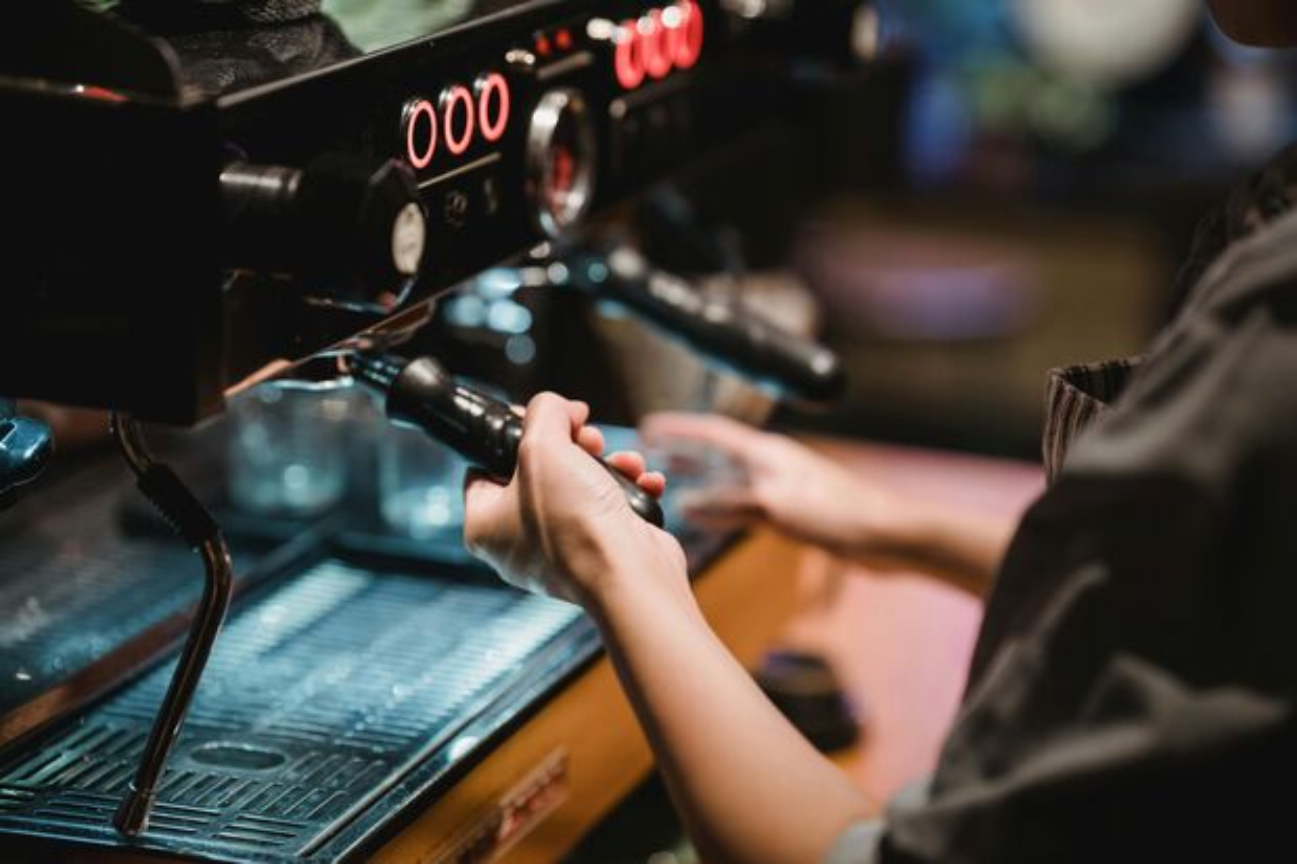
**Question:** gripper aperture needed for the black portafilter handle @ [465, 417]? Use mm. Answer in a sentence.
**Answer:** The black portafilter handle @ [465, 417] is approximately 26 mm in width.

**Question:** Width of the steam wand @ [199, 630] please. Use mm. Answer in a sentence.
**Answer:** The steam wand @ [199, 630] measures 12 mm across.

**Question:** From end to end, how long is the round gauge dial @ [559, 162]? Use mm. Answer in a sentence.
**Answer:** The length of the round gauge dial @ [559, 162] is about 68 mm.

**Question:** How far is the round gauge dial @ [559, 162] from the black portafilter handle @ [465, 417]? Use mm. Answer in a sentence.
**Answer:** The estimated distance from the black portafilter handle @ [465, 417] to the round gauge dial @ [559, 162] is 159 mm.

